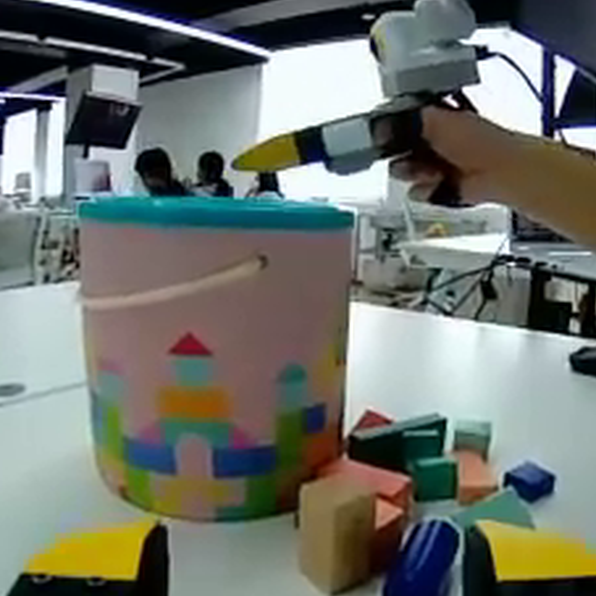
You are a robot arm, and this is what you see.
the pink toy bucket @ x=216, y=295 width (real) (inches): 6.7
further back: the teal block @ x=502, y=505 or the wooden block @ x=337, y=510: teal block
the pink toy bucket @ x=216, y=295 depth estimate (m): 0.310
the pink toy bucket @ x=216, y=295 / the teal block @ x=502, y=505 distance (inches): 9.2
